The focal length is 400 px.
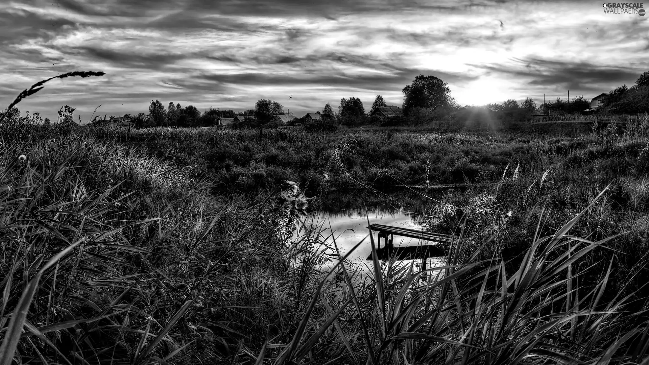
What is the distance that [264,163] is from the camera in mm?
16500

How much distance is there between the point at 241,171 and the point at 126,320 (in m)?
13.4

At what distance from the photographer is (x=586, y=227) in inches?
177

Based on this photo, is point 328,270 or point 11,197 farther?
point 328,270

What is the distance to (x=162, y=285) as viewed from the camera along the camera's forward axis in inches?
83.2

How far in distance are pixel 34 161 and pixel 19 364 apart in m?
3.07

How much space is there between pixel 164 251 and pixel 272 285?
0.96 m

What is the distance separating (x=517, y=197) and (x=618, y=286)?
287 centimetres

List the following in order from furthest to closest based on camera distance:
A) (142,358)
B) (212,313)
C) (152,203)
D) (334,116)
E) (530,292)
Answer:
(334,116), (152,203), (212,313), (530,292), (142,358)

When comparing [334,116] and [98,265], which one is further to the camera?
[334,116]

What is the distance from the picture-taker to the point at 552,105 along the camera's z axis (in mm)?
66375

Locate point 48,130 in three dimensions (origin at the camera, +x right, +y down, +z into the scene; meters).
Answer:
(-4.19, -0.78, 6.07)

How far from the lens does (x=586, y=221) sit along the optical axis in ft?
14.6

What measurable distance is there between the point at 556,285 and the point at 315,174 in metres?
12.4

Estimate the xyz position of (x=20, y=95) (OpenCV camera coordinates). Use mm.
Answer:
(-917, -264, 1208)

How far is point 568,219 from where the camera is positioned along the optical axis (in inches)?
196

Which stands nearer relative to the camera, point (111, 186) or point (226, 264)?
point (226, 264)

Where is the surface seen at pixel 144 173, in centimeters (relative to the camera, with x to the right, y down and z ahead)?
(-231, -12, 514)

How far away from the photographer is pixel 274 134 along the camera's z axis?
22.5 m

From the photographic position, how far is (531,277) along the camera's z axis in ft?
3.91

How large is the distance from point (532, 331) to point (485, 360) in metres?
0.19

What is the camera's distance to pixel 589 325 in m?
1.85

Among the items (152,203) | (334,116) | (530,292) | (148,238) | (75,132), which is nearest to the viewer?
(530,292)
